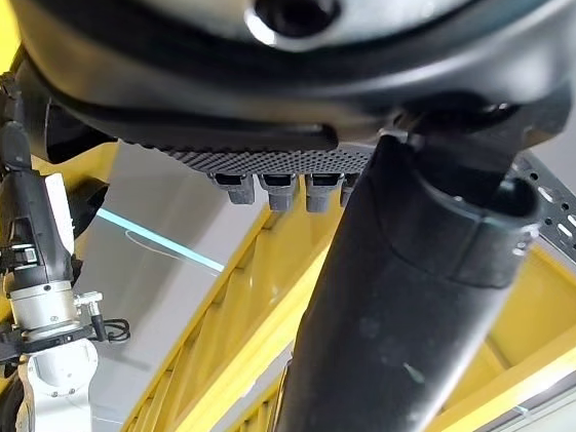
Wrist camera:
From this vantage point, how far off is the surface at (279, 132)?
6.4 centimeters
How far is the surface at (272, 140) located from the surface at (373, 180)?
2.2 centimeters
Does the surface at (375, 271) appear deeper in the image than the surface at (61, 399)? True or false?
false
How far away from the viewer does the surface at (272, 140) sit?
6.6 centimeters
Checking: how far is the surface at (436, 389) from my camera right now?
6.3 centimeters
Is the surface at (373, 180) nearer the camera than the surface at (55, 197) is? True or false?
true
